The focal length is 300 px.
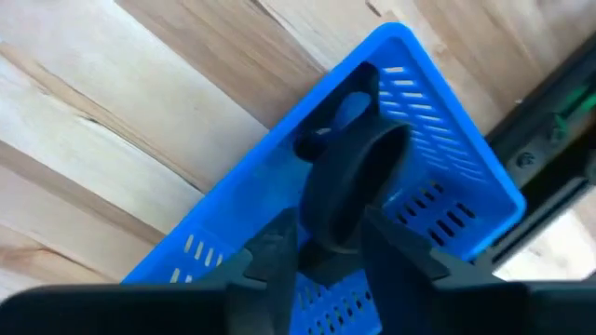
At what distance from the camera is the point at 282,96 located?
159mm

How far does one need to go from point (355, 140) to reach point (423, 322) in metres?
0.077

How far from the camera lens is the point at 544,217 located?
7.81 inches

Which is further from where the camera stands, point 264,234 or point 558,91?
point 558,91

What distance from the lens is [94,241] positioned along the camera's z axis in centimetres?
17.2

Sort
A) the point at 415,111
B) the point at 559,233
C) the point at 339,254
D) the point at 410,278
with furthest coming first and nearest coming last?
1. the point at 559,233
2. the point at 339,254
3. the point at 415,111
4. the point at 410,278

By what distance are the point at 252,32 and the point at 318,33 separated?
0.032 meters

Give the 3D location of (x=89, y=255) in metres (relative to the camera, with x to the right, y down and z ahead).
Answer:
(-0.124, 0.051, 0.174)

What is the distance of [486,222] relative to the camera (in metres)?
0.148

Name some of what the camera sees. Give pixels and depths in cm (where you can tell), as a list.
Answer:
- wide black rubber band (349, 181)
- blue basket (280, 177): 17.5 cm

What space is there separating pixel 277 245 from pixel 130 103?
119 millimetres

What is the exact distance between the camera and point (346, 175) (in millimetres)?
124

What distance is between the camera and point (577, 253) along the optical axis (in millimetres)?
243

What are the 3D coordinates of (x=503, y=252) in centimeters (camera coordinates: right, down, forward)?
(13.7, 5.8, 20.4)

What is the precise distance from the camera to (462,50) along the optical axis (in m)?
0.165

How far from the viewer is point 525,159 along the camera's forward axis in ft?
0.572

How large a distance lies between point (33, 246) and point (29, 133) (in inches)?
2.61

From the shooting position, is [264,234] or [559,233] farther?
[559,233]
